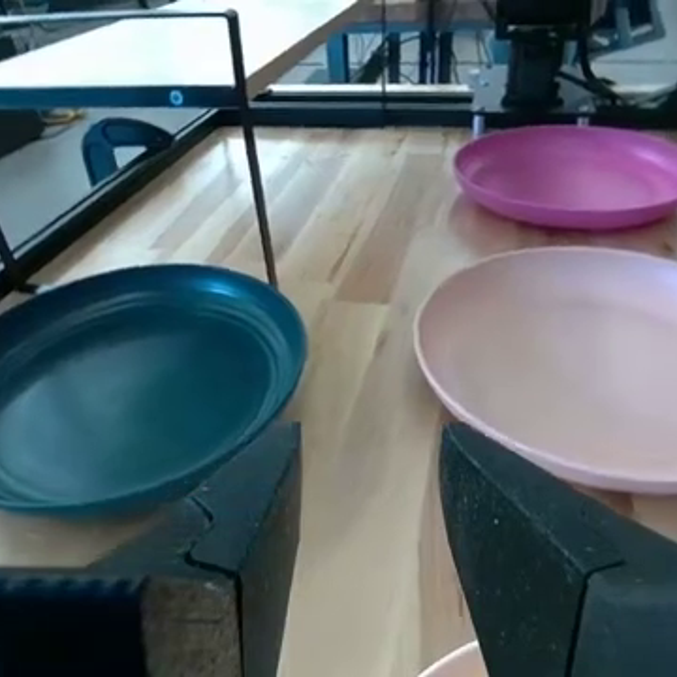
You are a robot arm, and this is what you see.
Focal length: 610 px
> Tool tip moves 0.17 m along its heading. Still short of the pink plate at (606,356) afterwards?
Yes.
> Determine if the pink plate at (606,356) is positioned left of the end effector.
No.
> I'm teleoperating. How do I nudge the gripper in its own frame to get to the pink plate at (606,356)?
Right: 0.149 m, down: 0.069 m, forward: 0.224 m.
